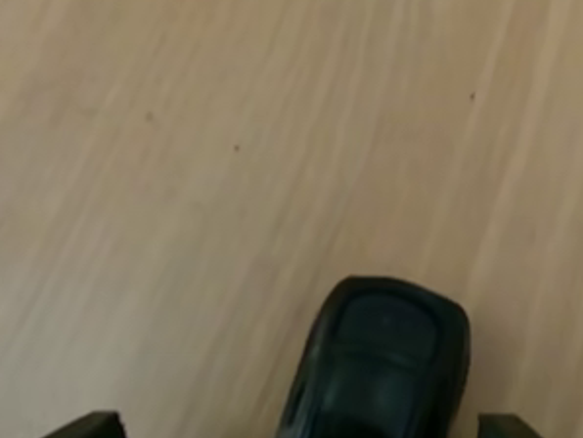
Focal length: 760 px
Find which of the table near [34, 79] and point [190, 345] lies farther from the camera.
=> Farther: the table near [34, 79]
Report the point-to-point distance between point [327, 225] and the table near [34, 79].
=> approx 2.9 inches
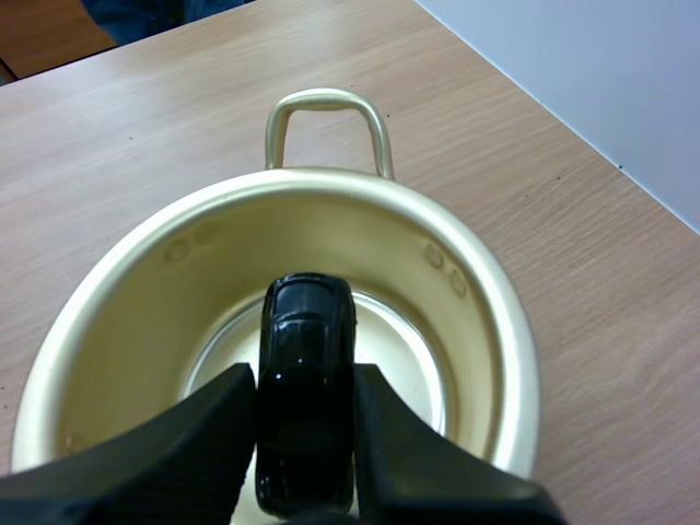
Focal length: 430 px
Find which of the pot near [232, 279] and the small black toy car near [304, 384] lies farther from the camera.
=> Farther: the pot
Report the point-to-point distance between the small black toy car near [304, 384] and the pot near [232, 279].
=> approx 3.7 inches
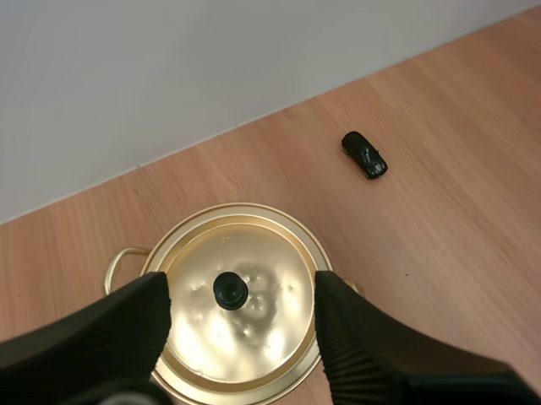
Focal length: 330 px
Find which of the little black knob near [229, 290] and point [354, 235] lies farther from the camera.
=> Farther: point [354, 235]
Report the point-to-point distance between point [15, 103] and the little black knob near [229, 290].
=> approx 9.7 inches
